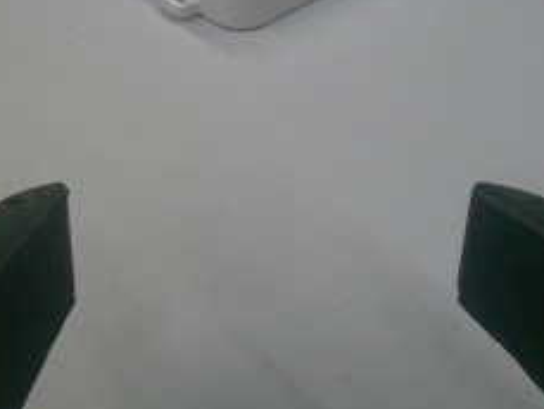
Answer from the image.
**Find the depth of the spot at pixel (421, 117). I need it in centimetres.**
The distance from the camera to the spot at pixel (421, 117) is 20.7 cm.

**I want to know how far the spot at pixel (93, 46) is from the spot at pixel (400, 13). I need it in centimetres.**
distance from the spot at pixel (93, 46) to the spot at pixel (400, 13) is roughly 14.5 cm

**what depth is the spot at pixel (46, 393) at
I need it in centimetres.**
The spot at pixel (46, 393) appears at a camera distance of 12.5 cm.

